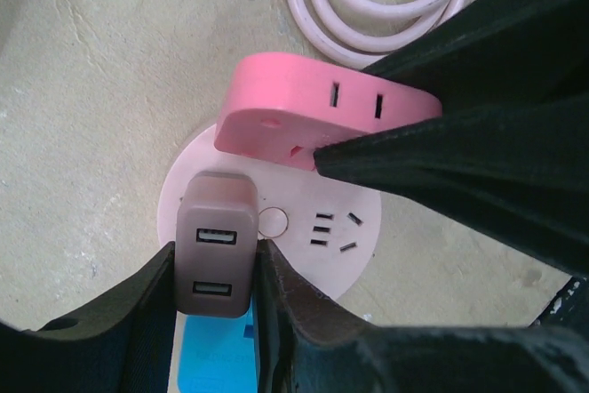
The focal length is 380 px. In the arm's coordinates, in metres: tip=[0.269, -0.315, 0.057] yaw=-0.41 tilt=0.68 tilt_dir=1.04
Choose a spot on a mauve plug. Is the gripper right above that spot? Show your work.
Mauve plug: pixel (217, 244)
Spot straight below the gripper: (221, 245)
Error right in the image ~ -0.002 m
Error up in the image ~ 0.010 m
Image right, in the arm's axes = (cos(yaw), sin(yaw)) = (cos(-0.41), sin(-0.41)) = (0.917, -0.399)
Image up, in the arm's axes = (-sin(yaw), cos(yaw)) = (0.399, 0.917)
Move = error right * image right + error up * image up = -0.002 * (0.917, -0.399) + 0.010 * (0.399, 0.917) = (0.002, 0.010) m
New position = tip + move = (0.269, -0.315) + (0.002, 0.010) = (0.271, -0.305) m
Distance to move = sqrt(0.002**2 + 0.010**2) = 0.010 m
Lined up (within 0.02 m)? 0.010 < 0.02, so yes
